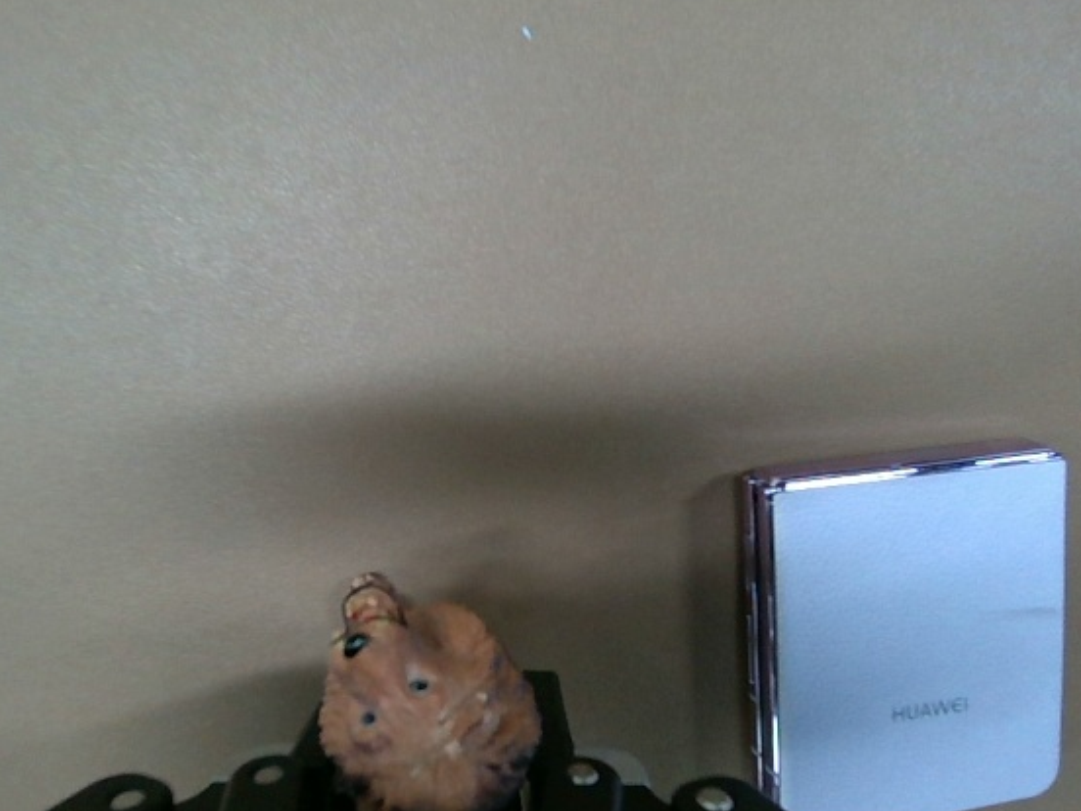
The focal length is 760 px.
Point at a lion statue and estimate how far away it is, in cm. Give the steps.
Location: (427, 715)
Edges: (320, 723), (533, 755)
Apparent size = √((533 − 320)² + (755 − 723)²) = 215 px
True size ≈ 3.3 cm
Distance from the camera = focal length × true size ÷ apparent size = 760 × 3.3 ÷ 215 = 11.7 cm
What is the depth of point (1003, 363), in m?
0.184
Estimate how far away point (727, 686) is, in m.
0.186
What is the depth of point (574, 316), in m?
0.171
